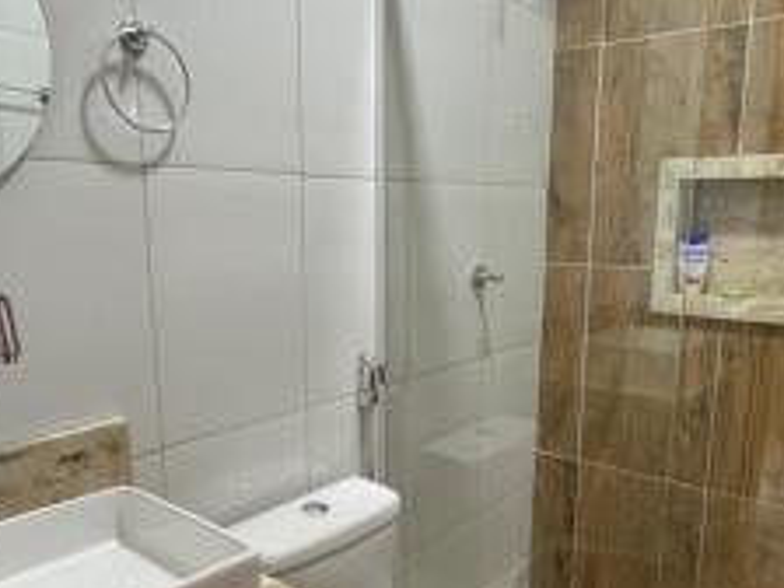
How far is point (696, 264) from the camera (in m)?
1.809
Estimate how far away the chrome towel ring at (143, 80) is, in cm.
106.2
